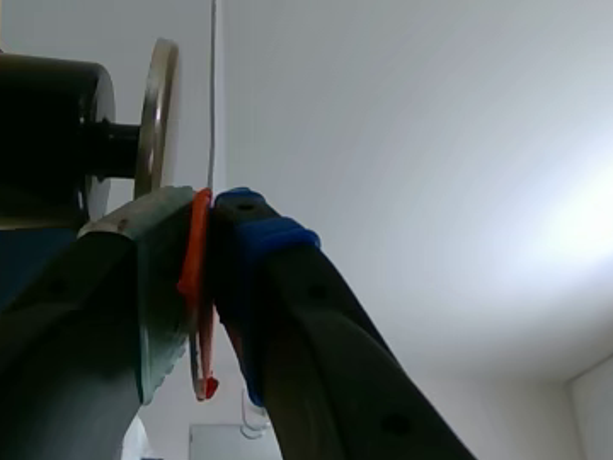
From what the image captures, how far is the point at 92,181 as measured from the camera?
130 millimetres

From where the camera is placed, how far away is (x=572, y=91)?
135.1cm

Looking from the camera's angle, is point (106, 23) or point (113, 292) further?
point (106, 23)

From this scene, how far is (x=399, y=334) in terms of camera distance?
7.949 feet

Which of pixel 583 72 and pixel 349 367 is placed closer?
pixel 349 367

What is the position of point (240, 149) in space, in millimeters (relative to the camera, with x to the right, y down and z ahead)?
(-148, -182, 1489)

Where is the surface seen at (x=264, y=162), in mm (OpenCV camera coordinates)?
(-98, -156, 1537)

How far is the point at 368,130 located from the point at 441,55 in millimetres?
248

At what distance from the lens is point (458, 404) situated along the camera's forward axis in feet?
9.100

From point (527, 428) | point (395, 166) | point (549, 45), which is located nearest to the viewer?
point (549, 45)

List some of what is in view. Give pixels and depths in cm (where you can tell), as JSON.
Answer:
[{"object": "black stopper", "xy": [24, 140], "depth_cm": 12.2}, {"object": "plate", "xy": [215, 82]}, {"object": "metal top disc", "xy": [160, 118]}]

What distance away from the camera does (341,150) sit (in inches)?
59.18

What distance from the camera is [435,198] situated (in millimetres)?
1672

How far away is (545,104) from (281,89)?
0.543m

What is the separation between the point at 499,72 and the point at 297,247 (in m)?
1.293

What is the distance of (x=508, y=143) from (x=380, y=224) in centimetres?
41.7

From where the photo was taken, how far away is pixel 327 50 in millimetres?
1235

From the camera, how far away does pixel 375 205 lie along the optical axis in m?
1.697
